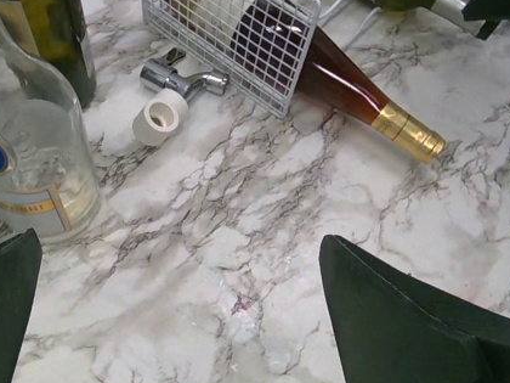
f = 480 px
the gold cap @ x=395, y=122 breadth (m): 0.027
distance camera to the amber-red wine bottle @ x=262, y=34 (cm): 43.8
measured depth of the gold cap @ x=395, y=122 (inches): 17.1
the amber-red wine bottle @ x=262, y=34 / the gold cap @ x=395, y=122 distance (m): 0.146
